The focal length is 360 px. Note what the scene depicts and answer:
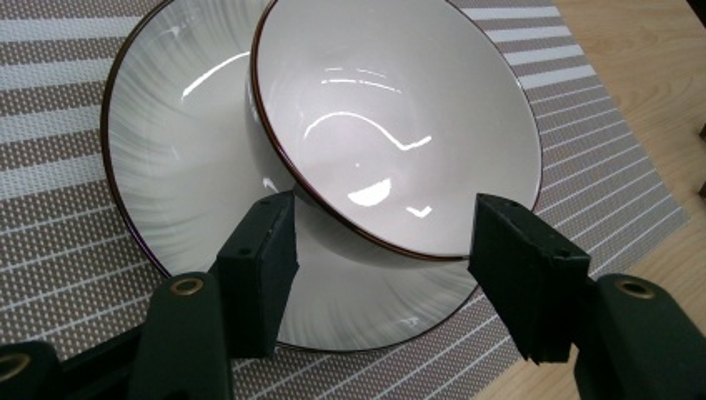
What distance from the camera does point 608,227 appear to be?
265 mm

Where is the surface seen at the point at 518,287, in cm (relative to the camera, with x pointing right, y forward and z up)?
(3.6, 7.9, -1.9)

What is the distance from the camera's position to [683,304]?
0.270 meters

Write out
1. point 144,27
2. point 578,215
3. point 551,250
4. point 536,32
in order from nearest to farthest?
1. point 551,250
2. point 144,27
3. point 578,215
4. point 536,32

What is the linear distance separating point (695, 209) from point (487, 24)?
0.837ft

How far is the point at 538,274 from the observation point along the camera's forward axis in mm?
71

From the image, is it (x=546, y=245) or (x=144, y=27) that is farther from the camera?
(x=144, y=27)

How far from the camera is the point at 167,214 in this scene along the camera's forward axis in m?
0.135

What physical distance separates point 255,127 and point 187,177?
61mm

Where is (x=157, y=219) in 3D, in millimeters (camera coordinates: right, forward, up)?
(-70, 129, -7)

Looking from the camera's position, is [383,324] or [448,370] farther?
[448,370]

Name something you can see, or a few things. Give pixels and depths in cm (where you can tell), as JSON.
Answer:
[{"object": "bowl", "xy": [400, 125]}, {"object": "plate", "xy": [167, 167], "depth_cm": 14.4}]

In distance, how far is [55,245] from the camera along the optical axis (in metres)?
0.131

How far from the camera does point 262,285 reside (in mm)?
71

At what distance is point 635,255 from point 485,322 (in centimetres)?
15.8

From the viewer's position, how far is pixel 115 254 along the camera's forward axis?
0.452 ft

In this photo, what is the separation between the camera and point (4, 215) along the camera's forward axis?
0.128m
